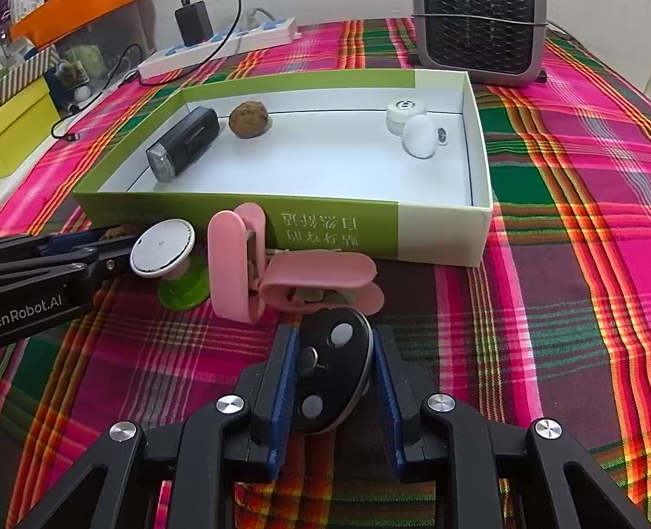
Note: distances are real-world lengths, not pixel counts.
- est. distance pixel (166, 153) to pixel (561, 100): 33 cm
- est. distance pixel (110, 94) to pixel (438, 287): 58 cm
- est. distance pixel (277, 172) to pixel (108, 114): 34 cm
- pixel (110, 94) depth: 46 cm
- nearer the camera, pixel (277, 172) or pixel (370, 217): pixel (370, 217)
